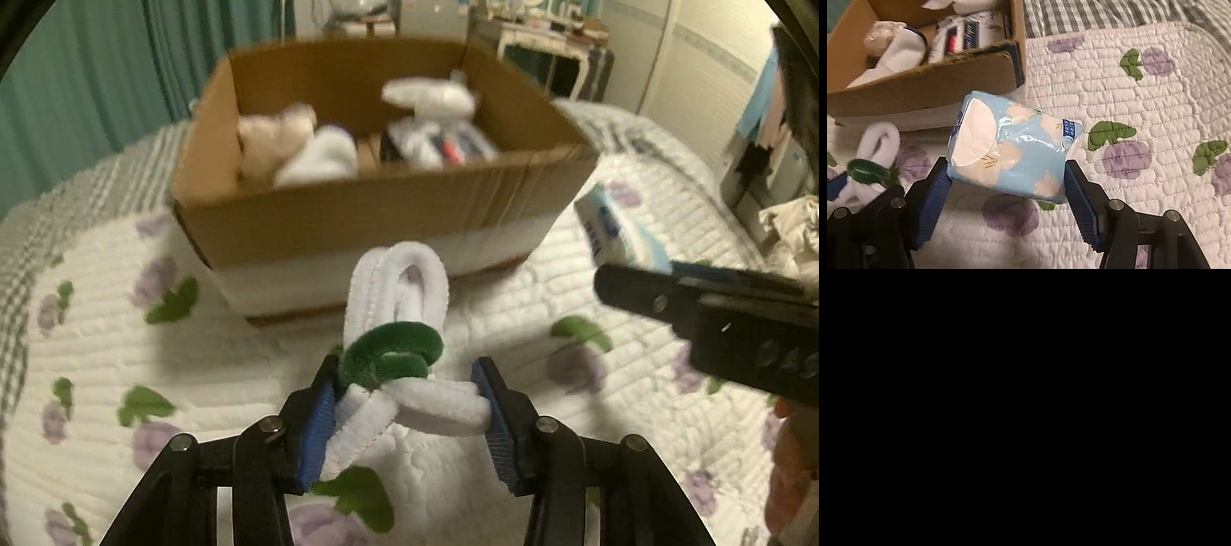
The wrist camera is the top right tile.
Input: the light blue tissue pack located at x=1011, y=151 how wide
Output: Approximately 6.0 centimeters
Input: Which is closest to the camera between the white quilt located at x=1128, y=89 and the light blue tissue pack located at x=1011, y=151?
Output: The light blue tissue pack
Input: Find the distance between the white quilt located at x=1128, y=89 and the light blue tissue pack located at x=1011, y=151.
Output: Approximately 16.1 centimeters
